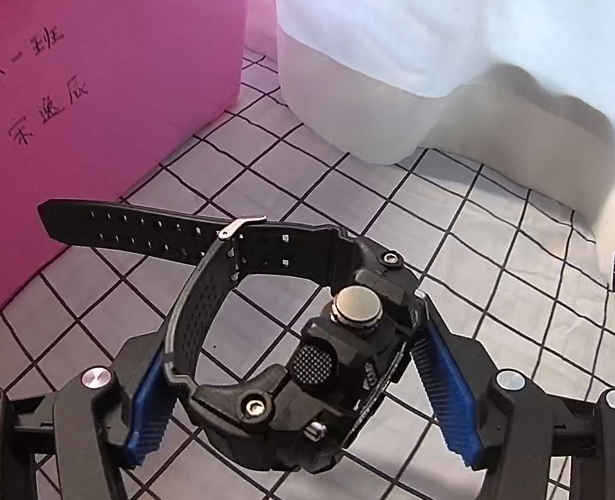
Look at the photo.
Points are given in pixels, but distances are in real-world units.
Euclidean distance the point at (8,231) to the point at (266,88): 24.6 cm
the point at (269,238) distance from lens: 11.3 cm
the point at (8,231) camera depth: 17.0 cm
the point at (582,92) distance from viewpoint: 22.6 cm
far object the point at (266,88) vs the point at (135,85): the point at (266,88)
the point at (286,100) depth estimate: 31.7 cm
